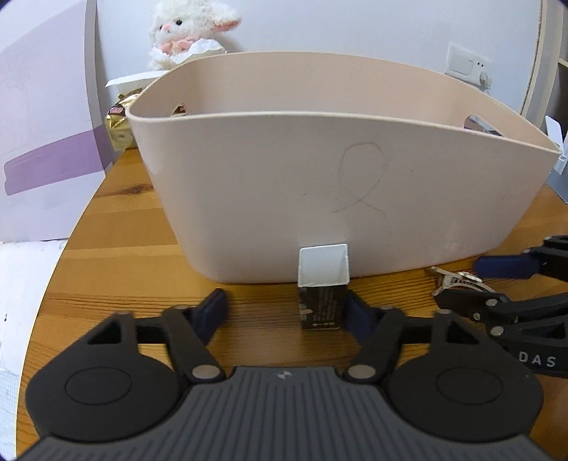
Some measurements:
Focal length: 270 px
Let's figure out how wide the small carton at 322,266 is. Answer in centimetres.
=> It measures about 2.1 centimetres.
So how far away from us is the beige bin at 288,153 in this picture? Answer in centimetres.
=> The camera is 8.9 centimetres from the beige bin at 288,153.
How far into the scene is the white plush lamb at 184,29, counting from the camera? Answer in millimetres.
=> Roughly 297 millimetres.
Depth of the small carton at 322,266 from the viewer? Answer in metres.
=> About 0.121 metres from the camera.
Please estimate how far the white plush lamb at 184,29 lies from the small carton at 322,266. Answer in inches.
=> About 16.0 inches apart.
